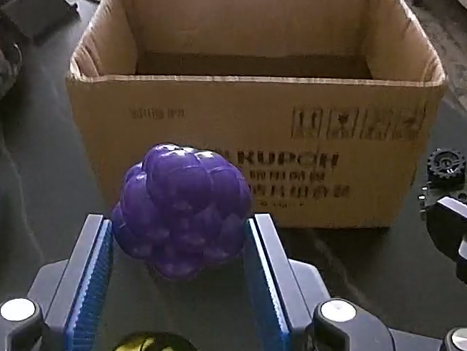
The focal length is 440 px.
The cardboard box @ <268, 47> stays put while the purple grape toy is moved to it. Is that move closer to the camera or farther from the camera?
Answer: Farther
Is the purple grape toy wider than 6.2 cm across?
Answer: No
To place the cardboard box @ <268, 47> at the purple grape toy, would a person move it down or up in the picture?
Answer: Down
Seen from the wrist camera, is moving the cardboard box @ <268, 47> toward the purple grape toy a move to the right or to the left?
Answer: Left
